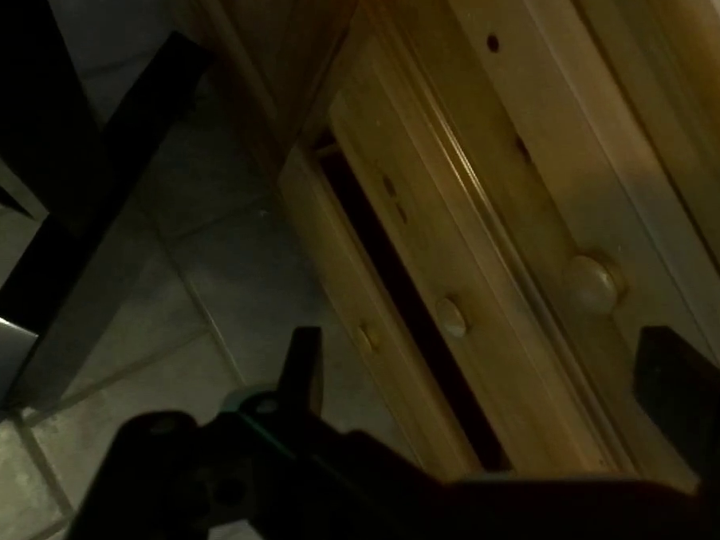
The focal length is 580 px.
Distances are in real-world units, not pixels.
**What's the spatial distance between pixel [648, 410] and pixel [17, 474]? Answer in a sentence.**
They're about 993 millimeters apart.

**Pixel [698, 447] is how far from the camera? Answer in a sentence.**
It's 129 millimeters away.

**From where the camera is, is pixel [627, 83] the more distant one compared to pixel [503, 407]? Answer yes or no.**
No

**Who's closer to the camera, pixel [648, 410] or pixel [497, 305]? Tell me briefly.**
Closer: pixel [648, 410]

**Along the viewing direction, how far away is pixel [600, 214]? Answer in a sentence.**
It's 376 millimeters away.

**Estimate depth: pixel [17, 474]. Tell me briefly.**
Looks like 898 millimeters.

